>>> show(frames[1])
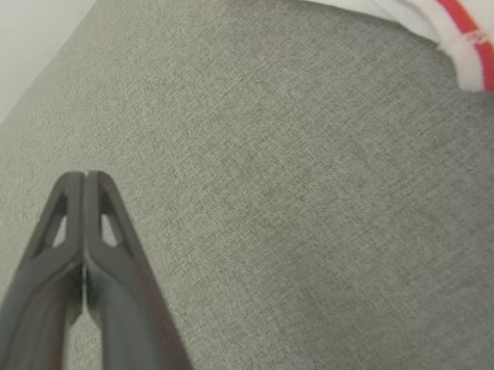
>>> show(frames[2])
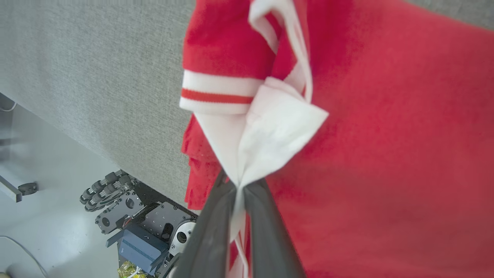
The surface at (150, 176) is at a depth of 169 mm.
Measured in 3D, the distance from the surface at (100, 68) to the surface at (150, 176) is 96 mm.
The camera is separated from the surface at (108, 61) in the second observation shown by 139 mm.
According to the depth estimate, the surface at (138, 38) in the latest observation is 124 mm from the camera.
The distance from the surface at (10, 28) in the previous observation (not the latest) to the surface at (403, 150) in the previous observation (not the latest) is 515 mm.
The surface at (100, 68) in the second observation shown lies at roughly 144 mm from the camera.
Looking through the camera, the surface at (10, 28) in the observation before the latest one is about 519 mm away.
